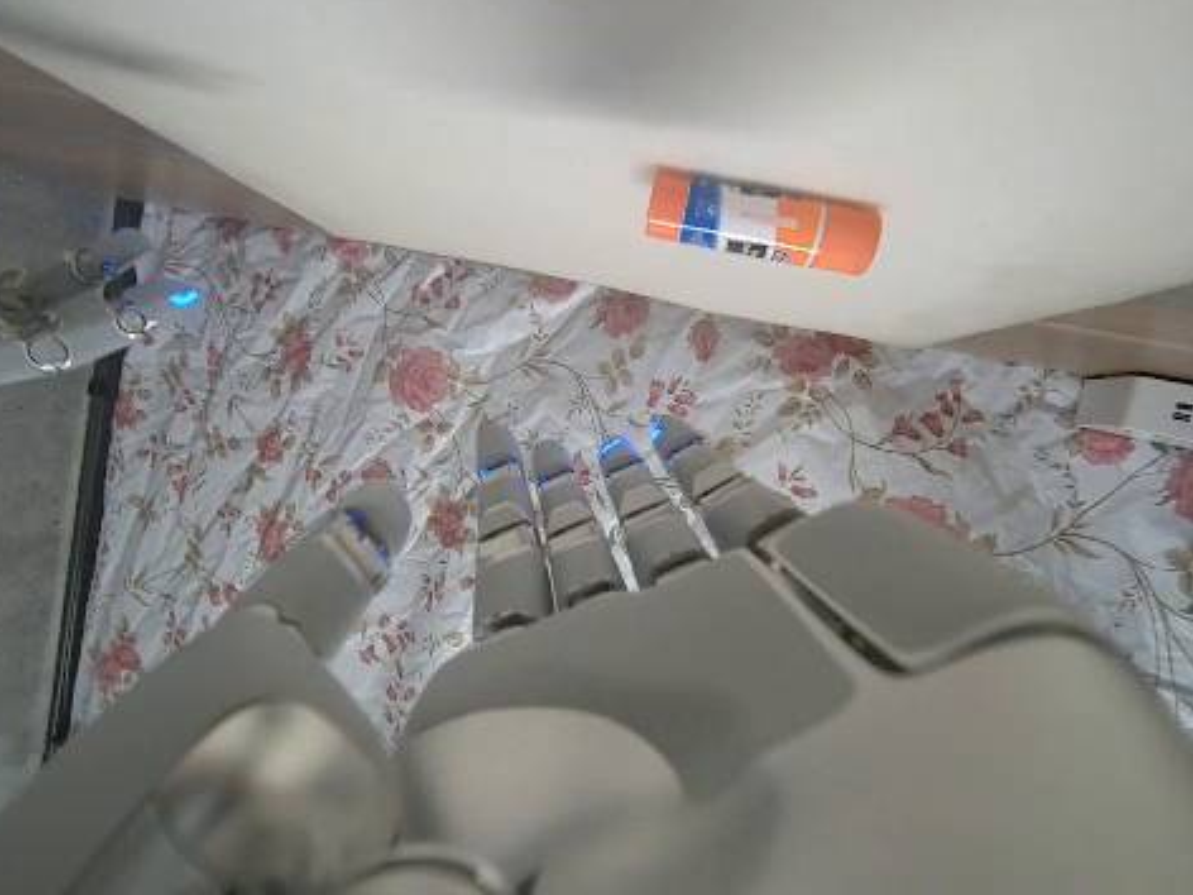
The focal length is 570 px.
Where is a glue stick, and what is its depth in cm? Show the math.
Location: (767, 218)
Edge pixels: (647, 202), (879, 244)
Size in pixels = sqrt((879 - 647)**2 + (244 - 202)**2) = 236 px
Actual size ~ 10.7 cm
Distance = focal length * actual size / size in pixels = 570 * 10.7 / 236 = 25.8 cm
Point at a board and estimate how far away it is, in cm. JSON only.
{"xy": [410, 115], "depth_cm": 26.5}
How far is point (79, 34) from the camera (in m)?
0.259
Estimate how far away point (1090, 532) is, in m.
0.546
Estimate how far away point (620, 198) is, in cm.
31.2
